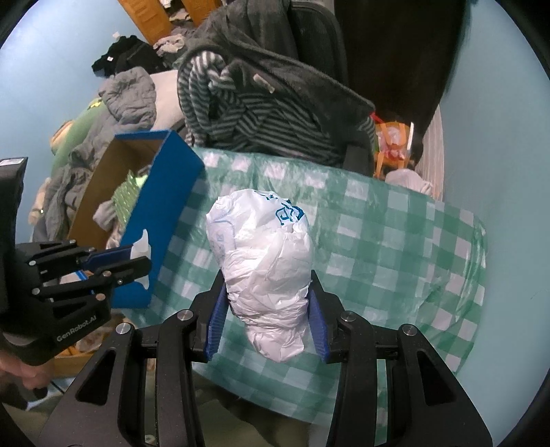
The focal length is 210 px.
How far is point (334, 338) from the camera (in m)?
0.069
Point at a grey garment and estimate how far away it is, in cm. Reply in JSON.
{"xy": [129, 95], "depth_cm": 93.6}
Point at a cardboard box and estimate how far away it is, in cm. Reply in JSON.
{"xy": [176, 168], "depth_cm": 33.1}
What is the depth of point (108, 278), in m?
0.118
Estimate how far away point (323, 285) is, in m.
0.276
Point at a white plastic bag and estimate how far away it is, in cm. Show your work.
Pixel: (258, 236)
Edges: (227, 287), (312, 258)
Size in pixels = √((312 - 227)² + (287 - 258)²) = 90 px
True size ≈ 4.6 cm
Depth = focal length × true size / size in pixels = 210 × 4.6 / 90 = 10.7 cm
